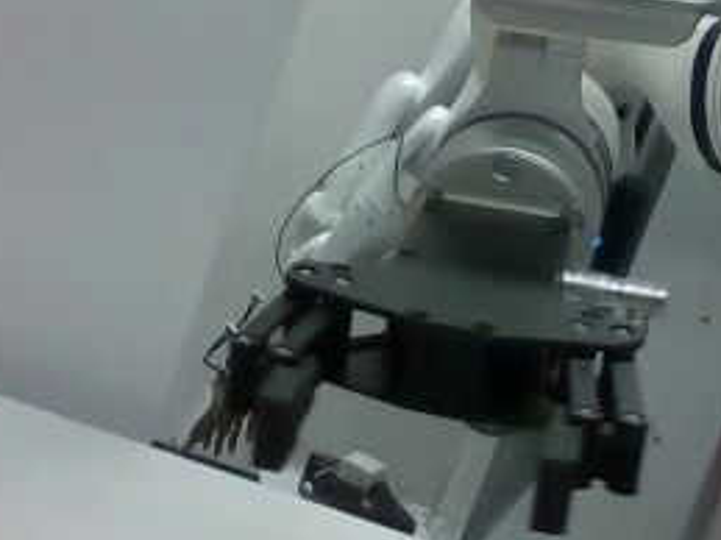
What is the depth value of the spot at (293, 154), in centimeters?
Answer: 255.8 cm.
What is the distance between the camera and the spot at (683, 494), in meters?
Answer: 1.941 m.
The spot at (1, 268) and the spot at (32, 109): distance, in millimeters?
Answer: 85 mm.
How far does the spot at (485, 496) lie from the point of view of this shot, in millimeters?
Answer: 2086 mm.
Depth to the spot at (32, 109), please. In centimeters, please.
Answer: 84.4 cm.
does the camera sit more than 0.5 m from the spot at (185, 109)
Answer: Yes.
